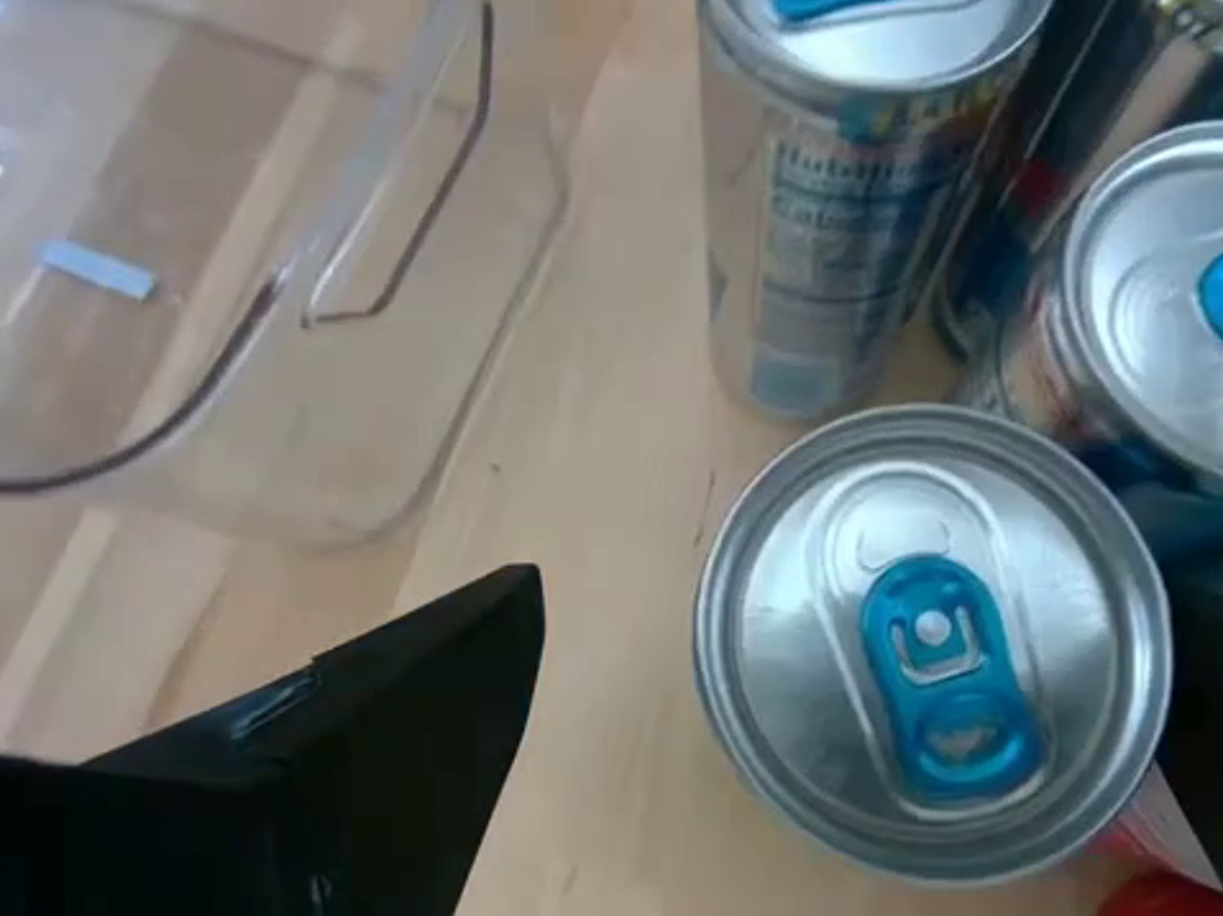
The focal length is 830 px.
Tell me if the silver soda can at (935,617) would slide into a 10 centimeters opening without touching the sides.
Yep.
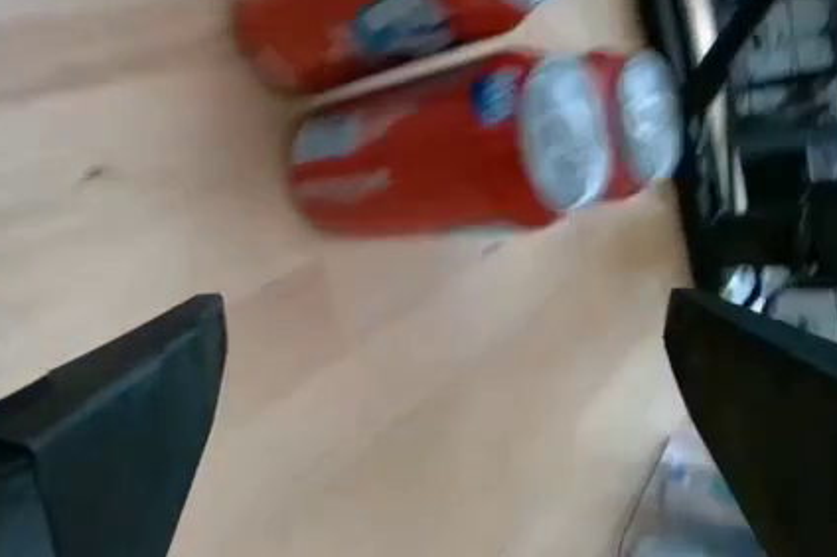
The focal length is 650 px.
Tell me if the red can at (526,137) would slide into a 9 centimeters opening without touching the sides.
Yep.
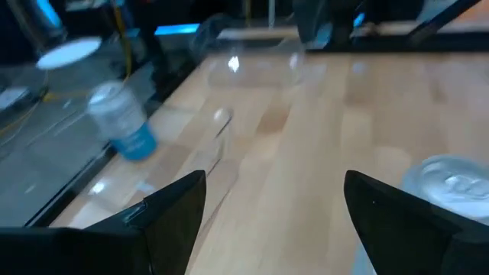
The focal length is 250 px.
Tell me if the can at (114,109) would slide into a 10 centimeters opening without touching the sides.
Yep.
